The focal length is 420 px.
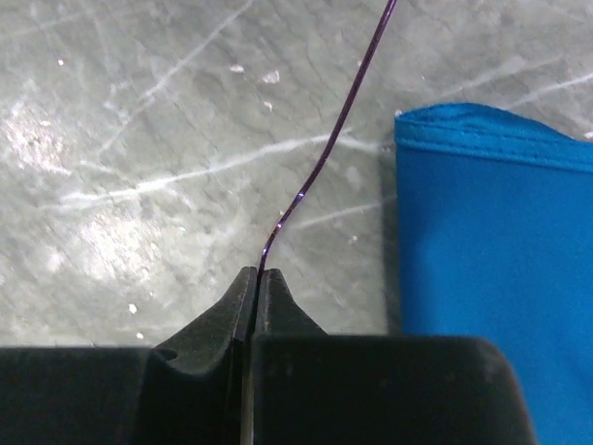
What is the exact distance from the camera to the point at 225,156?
157 mm

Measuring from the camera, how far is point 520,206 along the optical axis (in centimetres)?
13.8

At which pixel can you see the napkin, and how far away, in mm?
(530, 286), 146 mm

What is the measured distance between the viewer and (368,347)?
0.03 m

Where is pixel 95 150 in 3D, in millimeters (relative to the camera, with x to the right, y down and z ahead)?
(-75, -27, 153)

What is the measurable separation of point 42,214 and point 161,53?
0.246 ft

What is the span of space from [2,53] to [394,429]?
0.18 meters

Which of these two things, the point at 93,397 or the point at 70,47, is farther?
the point at 70,47

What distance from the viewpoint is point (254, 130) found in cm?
15.7

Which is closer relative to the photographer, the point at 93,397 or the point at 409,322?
the point at 93,397

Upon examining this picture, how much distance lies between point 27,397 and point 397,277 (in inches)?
5.87

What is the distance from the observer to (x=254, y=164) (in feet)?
0.52

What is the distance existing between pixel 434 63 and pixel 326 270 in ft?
0.29

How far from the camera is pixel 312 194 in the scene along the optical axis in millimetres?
161

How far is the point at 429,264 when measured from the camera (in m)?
0.14

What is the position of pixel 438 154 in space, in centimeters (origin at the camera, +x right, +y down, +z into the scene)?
(4.5, -2.2, 13.5)

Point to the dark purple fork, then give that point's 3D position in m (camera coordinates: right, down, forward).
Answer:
(327, 150), at (0.011, -0.027, 0.159)

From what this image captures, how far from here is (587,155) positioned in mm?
133
